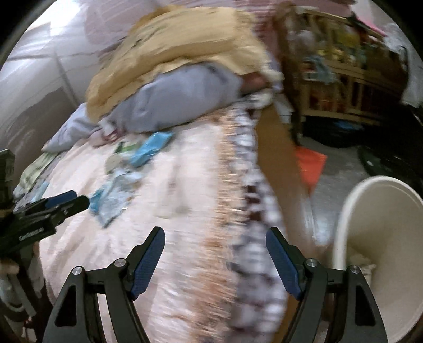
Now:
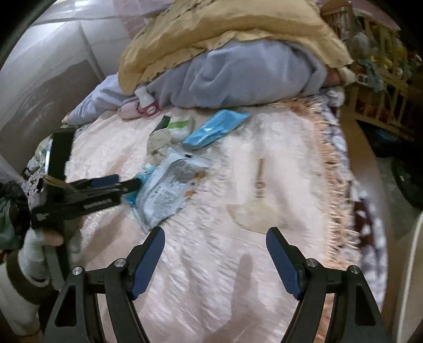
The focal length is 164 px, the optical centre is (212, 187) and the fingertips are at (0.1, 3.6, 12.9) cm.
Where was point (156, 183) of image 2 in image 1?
[107, 194]
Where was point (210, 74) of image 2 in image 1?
[143, 106]
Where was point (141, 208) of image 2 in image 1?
[99, 212]
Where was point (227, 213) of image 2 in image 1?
[149, 208]
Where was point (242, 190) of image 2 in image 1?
[160, 191]
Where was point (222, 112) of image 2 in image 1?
[154, 134]
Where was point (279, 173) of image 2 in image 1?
[186, 174]
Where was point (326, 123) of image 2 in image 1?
[236, 126]
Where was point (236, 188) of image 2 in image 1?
[157, 190]
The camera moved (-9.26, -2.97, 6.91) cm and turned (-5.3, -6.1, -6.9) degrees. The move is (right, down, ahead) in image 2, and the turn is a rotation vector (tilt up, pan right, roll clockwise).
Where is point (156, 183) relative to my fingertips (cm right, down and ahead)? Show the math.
In image 1: (107, 194)
Lens distortion: too large to triangulate
Estimated depth ≈ 20.2 cm
Right of the camera ≈ -7.2 cm
Down from the camera ≈ -0.4 cm
From the fingertips = (right, down, depth) - fingertips = (-7.2, -0.4, 20.2) - (0.1, 3.6, 12.9) = (-7.3, -4.0, 7.3) cm
Between the fingers? no
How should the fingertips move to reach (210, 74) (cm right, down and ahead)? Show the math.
In image 1: (143, 106)
Lens distortion: too large to triangulate
Estimated depth ≈ 23.8 cm
Right of the camera ≈ -0.5 cm
Down from the camera ≈ -19.8 cm
From the fingertips = (right, down, depth) - fingertips = (-0.5, -19.8, 23.8) - (0.1, 3.6, 12.9) = (-0.6, -23.4, 10.9) cm
Between the fingers? no
